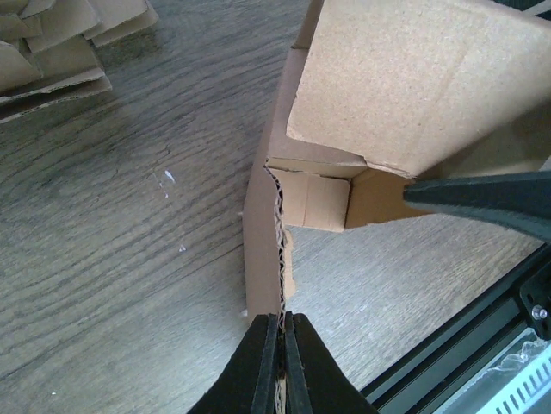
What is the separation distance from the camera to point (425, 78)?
0.307 ft

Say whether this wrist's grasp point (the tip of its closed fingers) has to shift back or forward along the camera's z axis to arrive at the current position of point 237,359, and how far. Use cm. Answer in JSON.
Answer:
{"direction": "back", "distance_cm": 2.9}

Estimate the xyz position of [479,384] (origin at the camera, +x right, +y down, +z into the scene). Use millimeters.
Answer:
(210, 182, 348)

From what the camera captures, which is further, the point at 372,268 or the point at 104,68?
the point at 372,268

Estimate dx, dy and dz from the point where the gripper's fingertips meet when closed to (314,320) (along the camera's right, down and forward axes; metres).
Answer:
(0.033, 0.068, 0.218)

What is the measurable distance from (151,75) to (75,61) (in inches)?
2.29

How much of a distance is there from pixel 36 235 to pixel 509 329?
469 millimetres

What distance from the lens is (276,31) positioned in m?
0.326

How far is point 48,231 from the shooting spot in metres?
0.264

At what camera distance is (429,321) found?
343 millimetres

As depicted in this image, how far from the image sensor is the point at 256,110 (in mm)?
314

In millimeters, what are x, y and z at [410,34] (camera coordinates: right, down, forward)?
(35, -46, 89)

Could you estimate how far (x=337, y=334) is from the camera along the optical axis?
317 mm

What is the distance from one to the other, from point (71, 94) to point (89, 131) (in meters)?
0.052

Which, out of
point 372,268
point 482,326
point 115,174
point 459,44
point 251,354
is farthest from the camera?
point 482,326

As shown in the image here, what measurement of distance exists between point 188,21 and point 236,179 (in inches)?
5.96

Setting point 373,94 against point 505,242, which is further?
point 505,242

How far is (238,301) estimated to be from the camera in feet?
0.974

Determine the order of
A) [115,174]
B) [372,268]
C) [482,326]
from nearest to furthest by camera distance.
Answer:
[115,174] → [372,268] → [482,326]

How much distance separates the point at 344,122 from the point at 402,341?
0.302 meters

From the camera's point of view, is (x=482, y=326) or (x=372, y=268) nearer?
(x=372, y=268)

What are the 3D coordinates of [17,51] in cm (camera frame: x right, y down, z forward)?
(-16.6, -10.1, 21.3)

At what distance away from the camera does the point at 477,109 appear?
0.098m

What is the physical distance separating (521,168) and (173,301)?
0.850 ft

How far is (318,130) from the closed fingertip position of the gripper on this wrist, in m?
0.058

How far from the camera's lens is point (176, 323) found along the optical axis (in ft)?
0.929

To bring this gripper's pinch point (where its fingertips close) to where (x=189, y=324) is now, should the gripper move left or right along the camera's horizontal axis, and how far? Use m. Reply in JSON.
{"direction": "left", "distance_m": 0.076}
